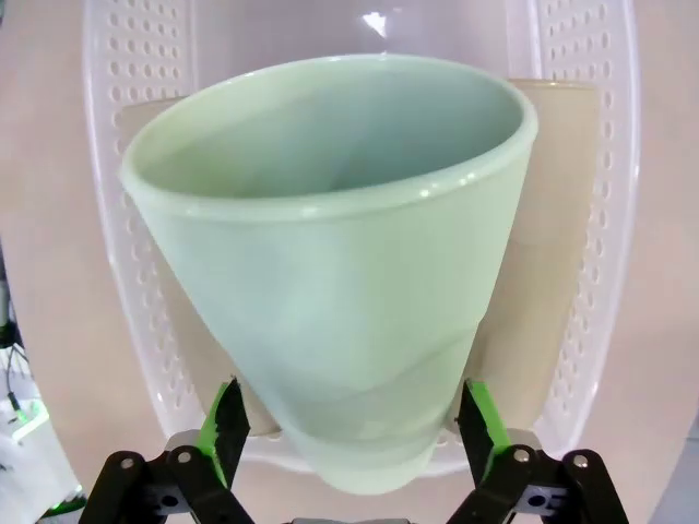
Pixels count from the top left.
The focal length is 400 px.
Prompt: is the spot at column 141, row 259 nearer to camera compared to the spot at column 54, row 326
Return a boolean.
Response: True

Prompt: How far does the camera sit from the spot at column 454, row 58? No need to be exact. Write numbers in words.
Response: Nineteen centimetres

Prompt: Distance of the spot at column 510, row 472 from the lens? No need to be exact. Write numbers in words.
Response: Eight centimetres

